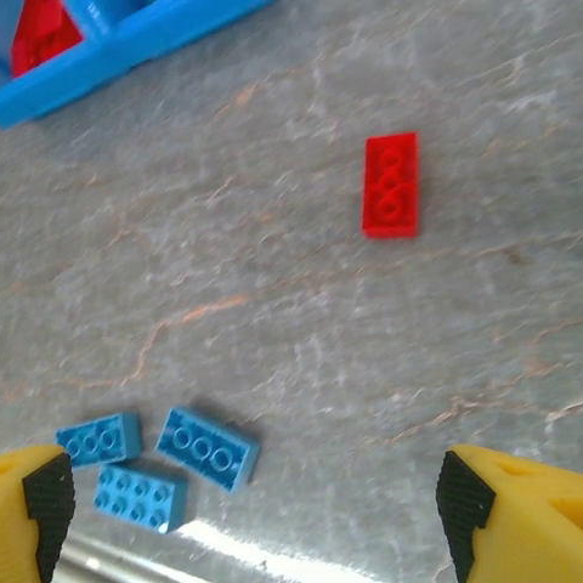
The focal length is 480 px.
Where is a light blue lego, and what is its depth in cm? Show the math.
Pixel: (106, 440)
Endpoints: (95, 419), (105, 463)
Apparent size = √((105 - 95)² + (463 - 419)²) = 45 px
Physical size ≈ 3.3 cm
Depth = focal length · physical size / apparent size = 480 · 3.3 / 45 = 35.2 cm
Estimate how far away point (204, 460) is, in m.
0.313
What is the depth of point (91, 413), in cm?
37.8
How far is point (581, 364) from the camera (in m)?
0.255
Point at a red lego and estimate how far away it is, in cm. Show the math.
Pixel: (391, 154)
Endpoints: (390, 136), (390, 237)
Apparent size = 237 - 136 = 101 px
Physical size ≈ 6.5 cm
Depth = focal length · physical size / apparent size = 480 · 6.5 / 101 = 30.9 cm
